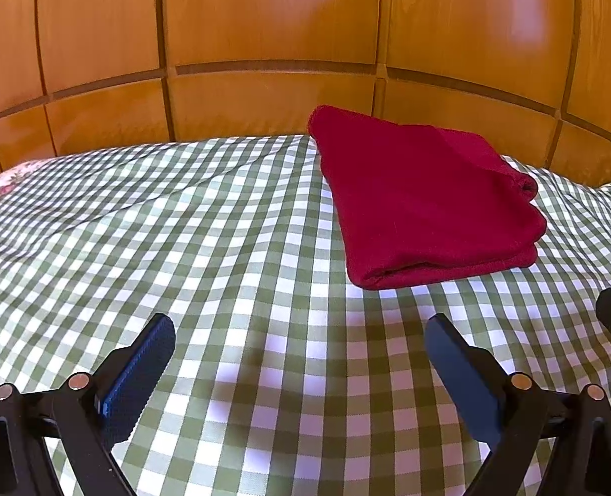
Compare the depth of point (542, 207) and point (52, 300); which is closer to the camera? -> point (52, 300)
Would you say point (177, 302) sits under 600 mm away from the camera? -> yes
how far point (52, 300) from point (55, 123)
Answer in millimeters. Just the number. -> 532
